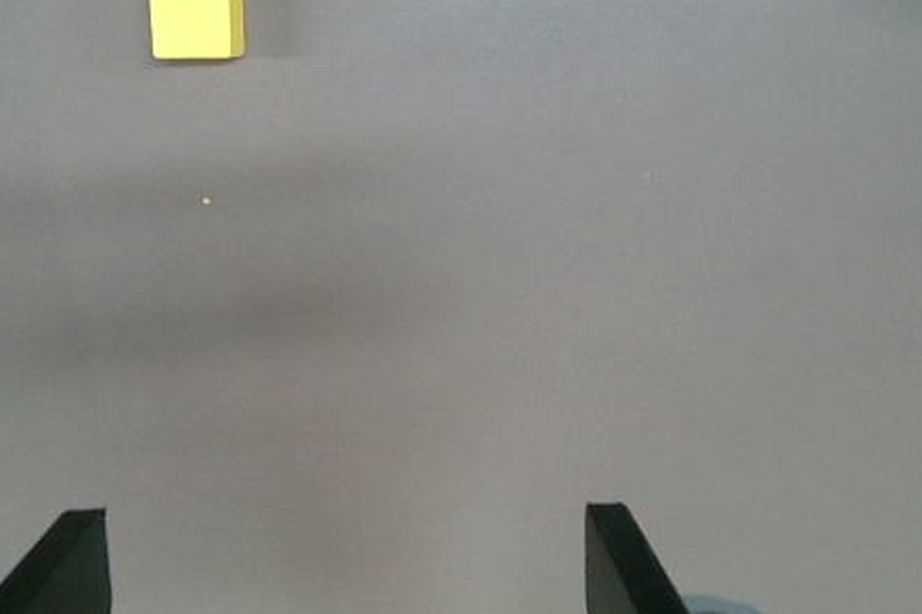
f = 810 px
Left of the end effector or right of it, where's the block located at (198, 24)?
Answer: Left.
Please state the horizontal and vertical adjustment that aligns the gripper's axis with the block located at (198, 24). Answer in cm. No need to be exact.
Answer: Left by 11 cm; up by 14 cm.
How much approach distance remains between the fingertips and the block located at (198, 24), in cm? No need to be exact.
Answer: Approx. 35 cm.
